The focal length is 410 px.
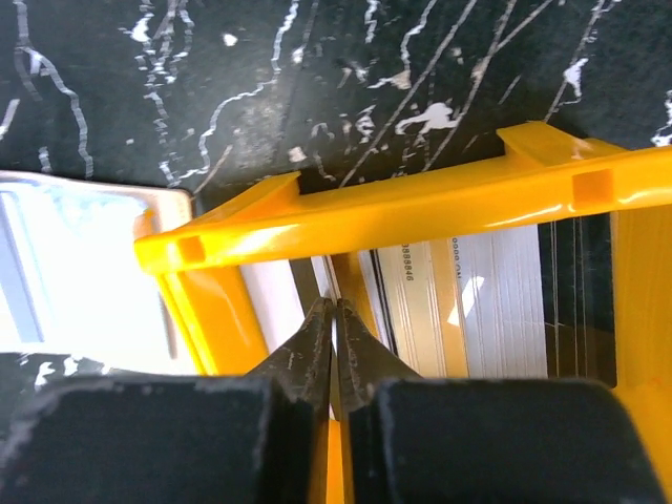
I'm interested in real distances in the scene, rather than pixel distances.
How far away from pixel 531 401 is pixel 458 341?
14.1cm

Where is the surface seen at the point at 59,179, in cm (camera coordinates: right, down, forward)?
(-13.0, -3.6, 18.8)

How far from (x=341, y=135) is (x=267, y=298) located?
3.09 inches

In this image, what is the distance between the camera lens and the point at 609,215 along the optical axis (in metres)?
0.143

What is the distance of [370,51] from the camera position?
5.76 inches

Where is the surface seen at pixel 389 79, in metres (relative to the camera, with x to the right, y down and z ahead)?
(0.018, -0.064, 0.149)

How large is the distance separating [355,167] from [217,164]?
0.059 m

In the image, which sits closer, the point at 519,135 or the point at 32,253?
the point at 519,135

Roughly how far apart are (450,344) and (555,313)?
0.138 ft

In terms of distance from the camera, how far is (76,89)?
0.566 feet

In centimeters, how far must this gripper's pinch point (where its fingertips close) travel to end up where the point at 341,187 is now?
5.1

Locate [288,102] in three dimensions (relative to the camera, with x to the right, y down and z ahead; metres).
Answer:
(-0.020, -0.060, 0.159)

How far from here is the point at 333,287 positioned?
16.9 cm

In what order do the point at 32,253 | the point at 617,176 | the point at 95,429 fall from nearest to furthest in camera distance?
the point at 95,429 < the point at 617,176 < the point at 32,253

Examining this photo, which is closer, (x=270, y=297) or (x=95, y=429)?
(x=95, y=429)

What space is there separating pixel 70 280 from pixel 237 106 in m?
0.124

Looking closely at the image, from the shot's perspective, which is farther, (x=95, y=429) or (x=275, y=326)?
(x=275, y=326)

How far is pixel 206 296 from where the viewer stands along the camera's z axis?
0.151m

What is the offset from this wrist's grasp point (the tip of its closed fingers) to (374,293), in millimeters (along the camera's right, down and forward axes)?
(16, -4, 19)

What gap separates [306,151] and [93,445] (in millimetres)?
145

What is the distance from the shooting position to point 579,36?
133 mm

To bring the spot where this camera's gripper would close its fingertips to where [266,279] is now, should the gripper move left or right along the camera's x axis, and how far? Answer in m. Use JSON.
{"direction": "left", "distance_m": 0.031}

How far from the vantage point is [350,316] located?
0.121 m

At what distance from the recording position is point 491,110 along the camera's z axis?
146 mm

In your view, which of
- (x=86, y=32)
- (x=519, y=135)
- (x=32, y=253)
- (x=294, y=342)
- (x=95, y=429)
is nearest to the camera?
(x=95, y=429)

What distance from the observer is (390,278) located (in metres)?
0.164

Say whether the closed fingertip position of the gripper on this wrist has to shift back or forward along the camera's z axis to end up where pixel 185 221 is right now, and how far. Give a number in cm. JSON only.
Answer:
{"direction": "forward", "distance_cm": 3.2}
